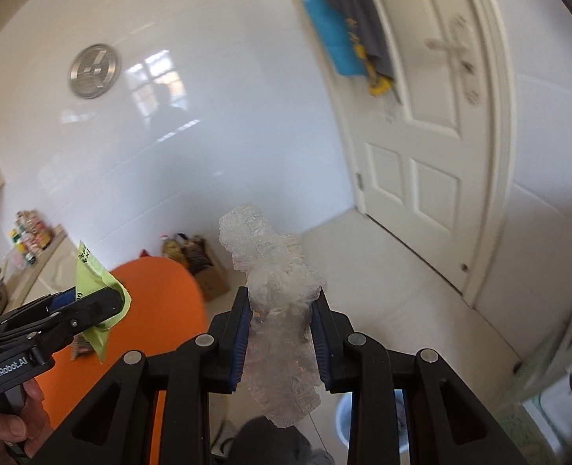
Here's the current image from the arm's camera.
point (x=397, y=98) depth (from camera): 29 inches
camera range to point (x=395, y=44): 23 inches
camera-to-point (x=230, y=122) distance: 45 inches
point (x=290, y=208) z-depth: 59 inches
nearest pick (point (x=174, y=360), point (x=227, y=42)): Point (x=174, y=360)
